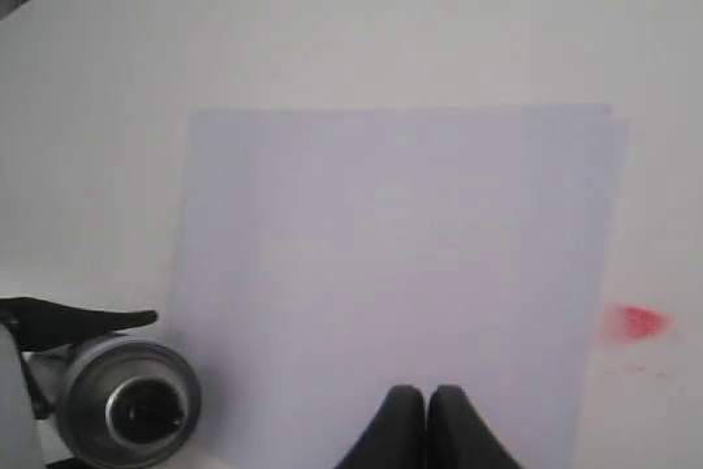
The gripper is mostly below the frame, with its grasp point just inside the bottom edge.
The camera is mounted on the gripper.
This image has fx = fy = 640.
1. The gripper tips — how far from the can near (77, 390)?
about 0.231 m
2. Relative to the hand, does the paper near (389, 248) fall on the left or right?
left
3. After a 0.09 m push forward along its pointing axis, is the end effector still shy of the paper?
yep
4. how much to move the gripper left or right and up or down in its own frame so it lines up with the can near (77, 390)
0.152 m to the left, then 0.073 m down
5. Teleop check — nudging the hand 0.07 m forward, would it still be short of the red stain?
yep
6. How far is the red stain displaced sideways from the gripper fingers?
0.079 m to the right
